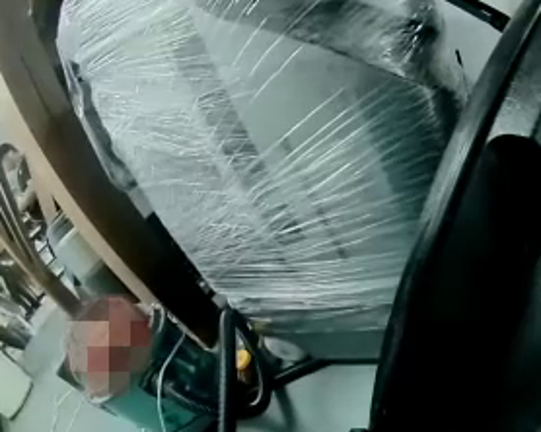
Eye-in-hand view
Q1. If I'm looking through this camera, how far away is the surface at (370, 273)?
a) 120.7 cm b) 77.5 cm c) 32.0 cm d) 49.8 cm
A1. d

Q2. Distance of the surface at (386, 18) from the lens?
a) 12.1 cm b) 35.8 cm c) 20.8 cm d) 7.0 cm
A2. b

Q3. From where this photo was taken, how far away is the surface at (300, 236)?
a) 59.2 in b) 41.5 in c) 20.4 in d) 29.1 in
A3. c

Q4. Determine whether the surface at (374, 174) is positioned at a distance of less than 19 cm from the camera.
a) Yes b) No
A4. b

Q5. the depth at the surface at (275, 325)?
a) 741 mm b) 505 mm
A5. a

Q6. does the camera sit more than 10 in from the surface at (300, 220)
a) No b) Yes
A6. b

